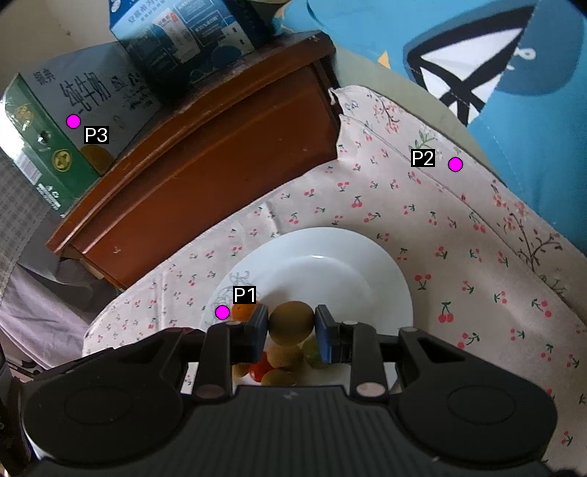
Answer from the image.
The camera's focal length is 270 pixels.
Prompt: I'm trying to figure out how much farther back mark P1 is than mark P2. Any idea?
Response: Roughly 4.5 inches.

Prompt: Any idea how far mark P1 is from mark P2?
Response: Roughly 9.9 inches.

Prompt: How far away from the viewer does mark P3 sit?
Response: Roughly 9.4 inches.

